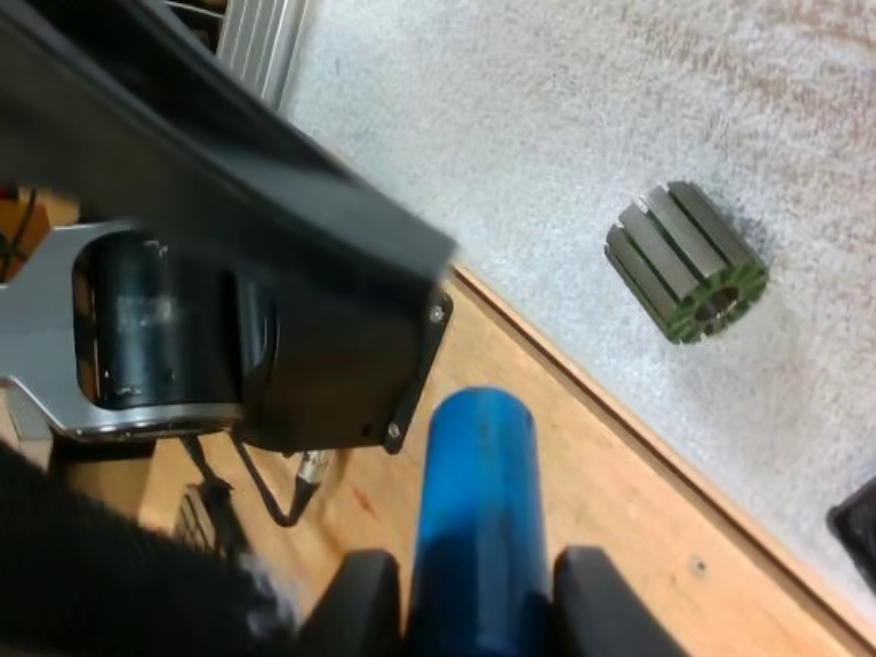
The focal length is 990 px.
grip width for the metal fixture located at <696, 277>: 38 millimeters
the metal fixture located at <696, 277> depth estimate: 319 millimeters
